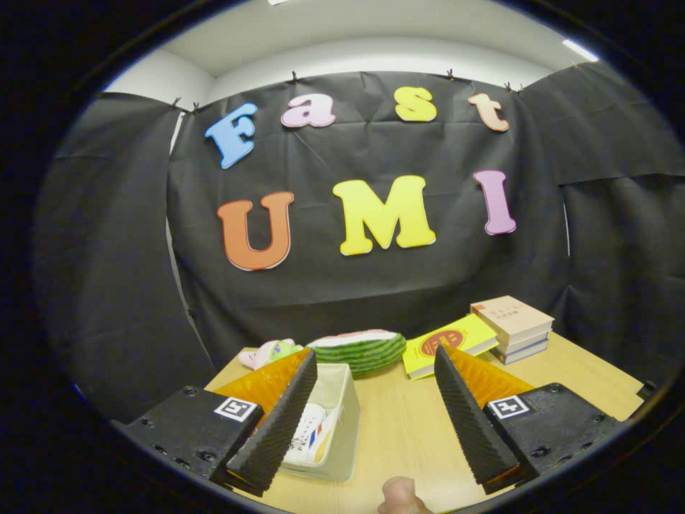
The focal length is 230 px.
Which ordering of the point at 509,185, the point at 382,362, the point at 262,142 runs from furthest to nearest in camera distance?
the point at 262,142 > the point at 509,185 > the point at 382,362

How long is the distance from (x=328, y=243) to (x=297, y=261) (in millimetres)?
140

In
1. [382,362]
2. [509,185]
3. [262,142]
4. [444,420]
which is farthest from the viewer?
[262,142]

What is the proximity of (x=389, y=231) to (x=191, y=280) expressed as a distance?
35.88 inches

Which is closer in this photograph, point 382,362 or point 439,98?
point 382,362

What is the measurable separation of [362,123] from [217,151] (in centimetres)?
70.0

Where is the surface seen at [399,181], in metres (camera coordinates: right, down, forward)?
(0.209, -0.332, 0.817)

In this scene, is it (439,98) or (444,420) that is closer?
(444,420)

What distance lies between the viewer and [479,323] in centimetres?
55.6

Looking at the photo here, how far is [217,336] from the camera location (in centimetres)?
89.1

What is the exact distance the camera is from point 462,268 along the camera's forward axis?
785mm

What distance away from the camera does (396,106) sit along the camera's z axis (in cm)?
80.5

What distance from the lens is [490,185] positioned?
2.508 ft

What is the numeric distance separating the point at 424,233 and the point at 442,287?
244mm

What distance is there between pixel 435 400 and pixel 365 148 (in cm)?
98.9

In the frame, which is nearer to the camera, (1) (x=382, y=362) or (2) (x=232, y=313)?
(1) (x=382, y=362)

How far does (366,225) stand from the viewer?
2.731 ft

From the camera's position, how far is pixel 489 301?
691mm

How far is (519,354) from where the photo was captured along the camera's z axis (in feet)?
1.384

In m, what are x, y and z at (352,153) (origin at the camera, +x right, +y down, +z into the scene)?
(0.026, -0.470, 0.830)

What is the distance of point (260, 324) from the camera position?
86.0 centimetres

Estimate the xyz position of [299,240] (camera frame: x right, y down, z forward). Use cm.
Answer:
(-16.2, -7.1, 84.6)

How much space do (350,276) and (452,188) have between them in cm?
56.1
